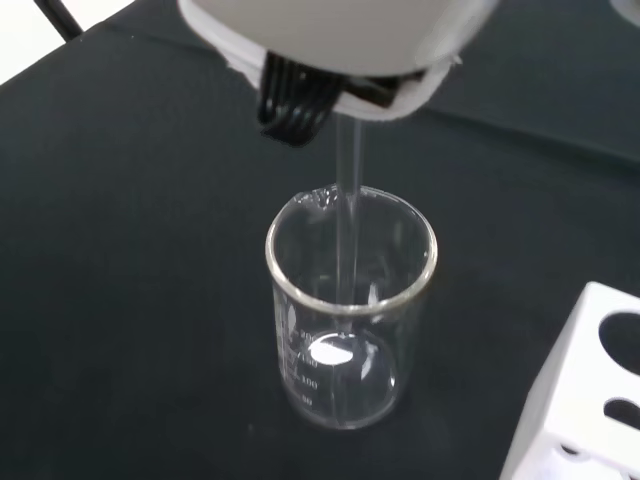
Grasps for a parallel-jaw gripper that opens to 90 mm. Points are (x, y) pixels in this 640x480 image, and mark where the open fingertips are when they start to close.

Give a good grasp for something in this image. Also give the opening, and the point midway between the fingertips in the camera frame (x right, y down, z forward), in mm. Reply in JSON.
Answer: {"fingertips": [[247, 282], [455, 294]], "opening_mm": 89, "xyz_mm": [12, 20, 261]}

